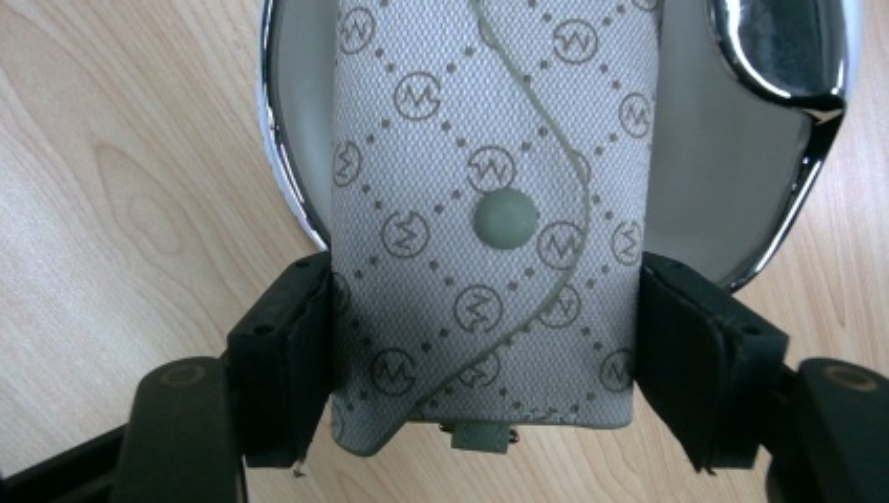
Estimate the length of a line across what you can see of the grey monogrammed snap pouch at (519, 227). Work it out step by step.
Actual size ≈ 5.6 cm
Endpoints: (332, 227), (642, 227)
Size in the image = 642 − 332 = 310 px
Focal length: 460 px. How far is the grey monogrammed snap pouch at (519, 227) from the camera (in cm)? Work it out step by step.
Depth = focal length × actual size ÷ size in the image = 460 × 5.6 ÷ 310 = 8.3 cm
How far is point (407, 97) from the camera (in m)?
0.077
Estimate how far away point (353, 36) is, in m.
0.077
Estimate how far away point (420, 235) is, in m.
0.079
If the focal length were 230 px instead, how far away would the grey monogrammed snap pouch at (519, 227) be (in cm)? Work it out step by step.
Depth = focal length × actual size ÷ size in the image = 230 × 5.6 ÷ 310 = 4.2 cm
